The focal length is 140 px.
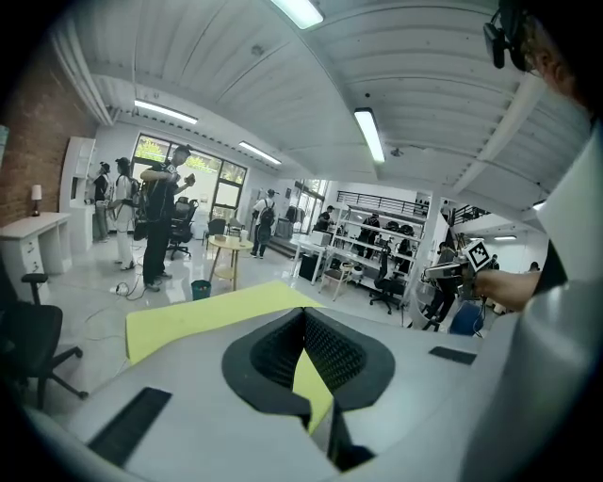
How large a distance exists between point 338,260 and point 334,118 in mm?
3950

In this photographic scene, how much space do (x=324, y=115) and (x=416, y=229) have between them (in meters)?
3.94

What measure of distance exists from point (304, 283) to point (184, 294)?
2.57 meters

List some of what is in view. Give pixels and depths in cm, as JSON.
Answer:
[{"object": "yellow cloth", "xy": [207, 316], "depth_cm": 53.5}]

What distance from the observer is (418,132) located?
73.32 inches

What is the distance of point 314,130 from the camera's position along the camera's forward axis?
2901mm

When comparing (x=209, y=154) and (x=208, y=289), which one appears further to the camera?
(x=209, y=154)

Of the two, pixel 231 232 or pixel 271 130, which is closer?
pixel 271 130

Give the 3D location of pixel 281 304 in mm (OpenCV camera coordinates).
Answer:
(-135, 401, 813)

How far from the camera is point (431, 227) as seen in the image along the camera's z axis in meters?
3.31

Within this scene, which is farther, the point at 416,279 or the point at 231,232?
the point at 231,232

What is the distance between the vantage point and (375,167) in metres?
3.57

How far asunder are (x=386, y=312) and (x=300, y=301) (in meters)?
3.06

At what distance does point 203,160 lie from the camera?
14.769 ft

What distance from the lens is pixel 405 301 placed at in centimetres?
325.7

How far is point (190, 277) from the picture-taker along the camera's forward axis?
2298 millimetres

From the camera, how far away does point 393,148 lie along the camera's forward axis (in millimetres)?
2664

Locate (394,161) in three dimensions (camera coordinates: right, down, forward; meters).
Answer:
(2.414, -2.046, 3.212)
